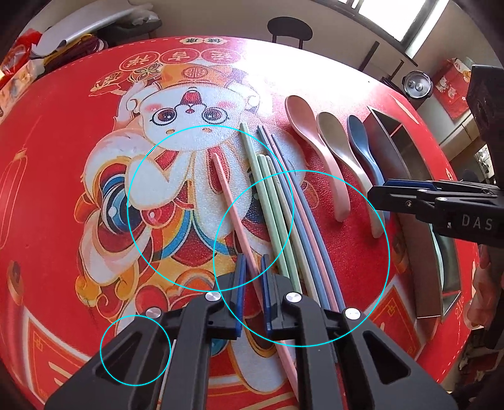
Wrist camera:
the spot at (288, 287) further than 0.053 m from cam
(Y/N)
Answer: Y
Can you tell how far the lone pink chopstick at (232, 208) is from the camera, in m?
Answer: 0.144 m
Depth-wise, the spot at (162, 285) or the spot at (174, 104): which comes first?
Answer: The spot at (162, 285)
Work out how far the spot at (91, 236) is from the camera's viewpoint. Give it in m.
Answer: 0.111 m
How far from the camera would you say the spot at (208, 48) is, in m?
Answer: 0.264 m
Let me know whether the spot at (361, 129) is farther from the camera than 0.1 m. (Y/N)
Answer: Y
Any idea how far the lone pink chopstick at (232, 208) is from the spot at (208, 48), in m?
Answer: 0.333 m
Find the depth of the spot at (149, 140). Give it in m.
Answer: 0.156 m
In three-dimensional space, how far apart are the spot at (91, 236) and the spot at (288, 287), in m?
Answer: 0.143 m
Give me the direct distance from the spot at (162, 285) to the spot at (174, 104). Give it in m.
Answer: 0.182 m
